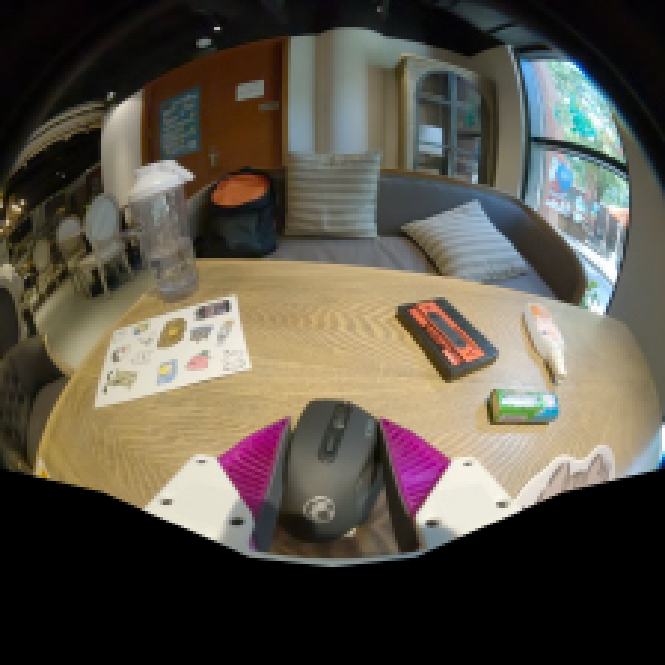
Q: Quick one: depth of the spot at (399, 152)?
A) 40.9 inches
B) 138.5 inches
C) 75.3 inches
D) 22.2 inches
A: C
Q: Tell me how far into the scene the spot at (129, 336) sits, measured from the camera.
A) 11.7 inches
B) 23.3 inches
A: A
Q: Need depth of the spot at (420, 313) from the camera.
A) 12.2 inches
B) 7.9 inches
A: A
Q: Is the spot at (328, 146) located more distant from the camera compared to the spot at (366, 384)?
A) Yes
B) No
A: A
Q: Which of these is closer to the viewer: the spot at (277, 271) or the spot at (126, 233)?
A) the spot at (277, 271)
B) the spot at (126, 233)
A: A
